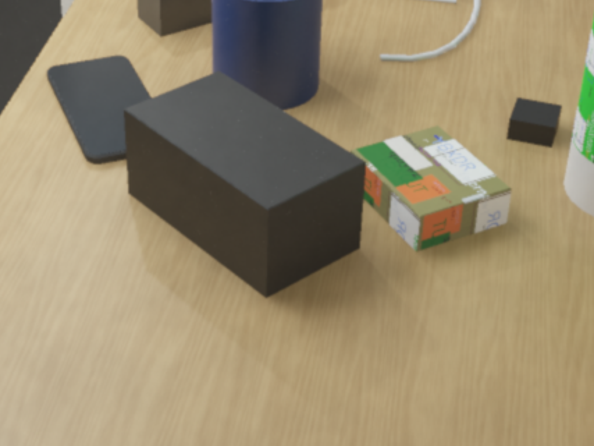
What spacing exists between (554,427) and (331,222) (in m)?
0.19

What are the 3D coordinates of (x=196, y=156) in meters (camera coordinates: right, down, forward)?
(-0.064, -0.042, 0.850)

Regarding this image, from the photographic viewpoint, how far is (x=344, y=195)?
33.58 inches

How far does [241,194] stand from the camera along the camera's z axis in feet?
2.70

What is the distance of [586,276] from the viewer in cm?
87.8

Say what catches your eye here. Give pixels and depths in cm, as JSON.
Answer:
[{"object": "mug", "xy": [269, 29], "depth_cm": 98.9}, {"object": "phone", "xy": [98, 103], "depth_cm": 101.8}, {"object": "box", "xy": [245, 181], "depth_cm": 82.9}]

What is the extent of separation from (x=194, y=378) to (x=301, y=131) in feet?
0.62

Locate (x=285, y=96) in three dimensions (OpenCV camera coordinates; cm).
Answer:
(-0.9, -9.7, 102.7)

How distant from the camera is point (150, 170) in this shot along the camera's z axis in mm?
899

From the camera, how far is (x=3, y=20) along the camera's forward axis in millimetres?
1705

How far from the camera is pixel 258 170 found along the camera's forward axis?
0.84 meters

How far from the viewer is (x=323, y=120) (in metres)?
1.02

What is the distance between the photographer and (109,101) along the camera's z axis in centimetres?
102.1
